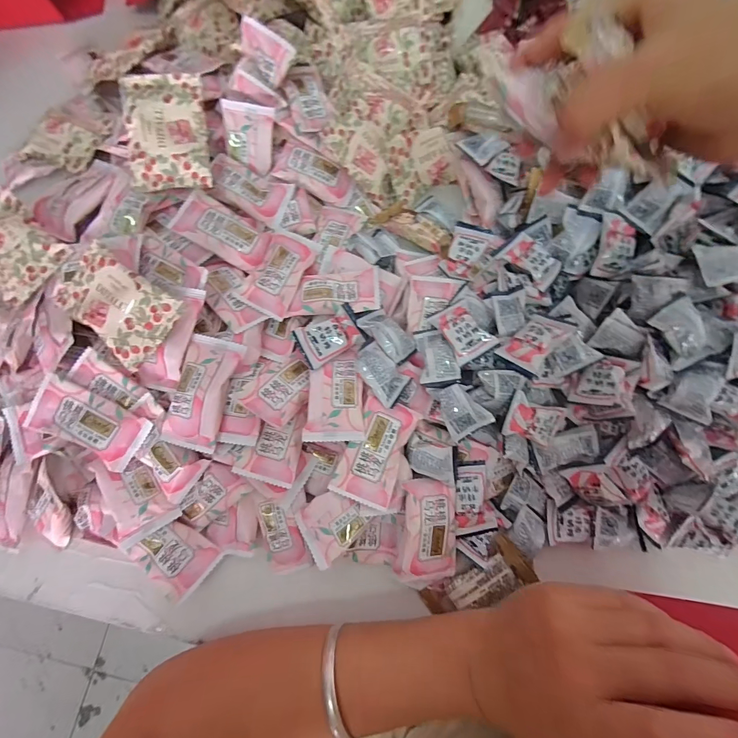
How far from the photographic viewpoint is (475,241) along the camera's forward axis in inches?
11.17

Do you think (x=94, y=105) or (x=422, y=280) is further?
(x=94, y=105)

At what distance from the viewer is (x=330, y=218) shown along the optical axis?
313 mm

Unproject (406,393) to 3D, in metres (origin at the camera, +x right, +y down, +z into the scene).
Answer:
(0.027, 0.017, 0.264)

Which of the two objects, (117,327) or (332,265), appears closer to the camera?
(117,327)

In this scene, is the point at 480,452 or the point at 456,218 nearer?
the point at 480,452

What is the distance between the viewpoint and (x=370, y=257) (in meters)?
0.288

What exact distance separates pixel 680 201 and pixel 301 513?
13.18 inches

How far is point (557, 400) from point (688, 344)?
0.082 metres

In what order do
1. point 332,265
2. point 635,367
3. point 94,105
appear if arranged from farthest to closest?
point 94,105, point 332,265, point 635,367

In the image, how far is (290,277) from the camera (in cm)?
28.1

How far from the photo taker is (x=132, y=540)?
251 mm

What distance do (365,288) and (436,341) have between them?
0.066m

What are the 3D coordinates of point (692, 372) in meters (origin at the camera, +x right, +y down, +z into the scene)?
(0.207, 0.002, 0.237)

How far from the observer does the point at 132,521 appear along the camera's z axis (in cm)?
25.0

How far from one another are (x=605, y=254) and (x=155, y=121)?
1.108ft

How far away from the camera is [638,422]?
24.8 cm

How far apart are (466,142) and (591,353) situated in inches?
7.83

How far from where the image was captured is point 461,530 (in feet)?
0.840

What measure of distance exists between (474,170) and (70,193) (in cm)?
31.7

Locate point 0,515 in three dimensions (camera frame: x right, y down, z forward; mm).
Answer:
(-256, 102, 257)

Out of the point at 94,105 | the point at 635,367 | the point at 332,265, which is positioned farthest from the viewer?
the point at 94,105

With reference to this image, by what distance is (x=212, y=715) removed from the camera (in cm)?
20.4
